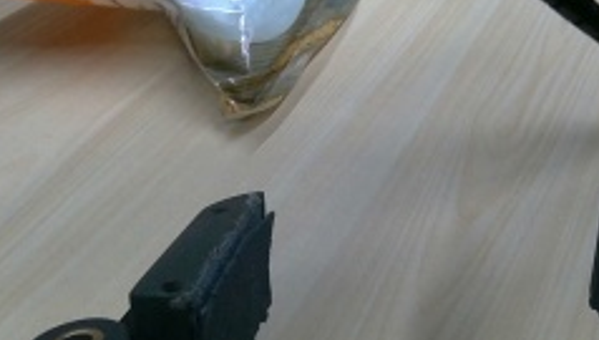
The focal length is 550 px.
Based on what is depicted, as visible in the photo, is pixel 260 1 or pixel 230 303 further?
pixel 260 1

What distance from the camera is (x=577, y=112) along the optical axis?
243 millimetres

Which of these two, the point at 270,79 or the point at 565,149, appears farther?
the point at 270,79

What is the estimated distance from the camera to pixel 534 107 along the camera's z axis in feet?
0.81

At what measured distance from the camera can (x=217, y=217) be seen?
0.09m

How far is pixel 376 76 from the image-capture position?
0.27 m

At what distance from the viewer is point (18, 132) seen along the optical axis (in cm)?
25.2

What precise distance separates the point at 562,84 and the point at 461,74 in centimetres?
5.0

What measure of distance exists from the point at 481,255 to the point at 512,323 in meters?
0.03

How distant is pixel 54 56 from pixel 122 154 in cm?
7.8

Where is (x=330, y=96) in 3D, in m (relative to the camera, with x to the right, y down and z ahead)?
(0.015, -0.034, 0.258)

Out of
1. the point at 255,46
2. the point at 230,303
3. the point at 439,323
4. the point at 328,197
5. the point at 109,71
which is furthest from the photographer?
the point at 109,71

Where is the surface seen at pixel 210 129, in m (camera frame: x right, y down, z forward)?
(-0.037, -0.017, 0.247)

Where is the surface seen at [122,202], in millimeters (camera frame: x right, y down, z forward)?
(-67, 13, 223)

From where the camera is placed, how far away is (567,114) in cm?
24.2

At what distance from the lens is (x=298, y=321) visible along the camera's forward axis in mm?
185

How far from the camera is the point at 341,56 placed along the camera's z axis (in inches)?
10.90

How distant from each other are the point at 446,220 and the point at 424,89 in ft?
0.25

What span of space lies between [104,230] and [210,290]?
153 millimetres

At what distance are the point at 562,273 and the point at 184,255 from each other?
0.516ft

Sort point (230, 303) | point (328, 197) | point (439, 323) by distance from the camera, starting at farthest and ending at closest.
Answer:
point (328, 197) > point (439, 323) > point (230, 303)

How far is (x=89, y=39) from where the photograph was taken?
0.29 meters

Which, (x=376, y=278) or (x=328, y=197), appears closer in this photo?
(x=376, y=278)
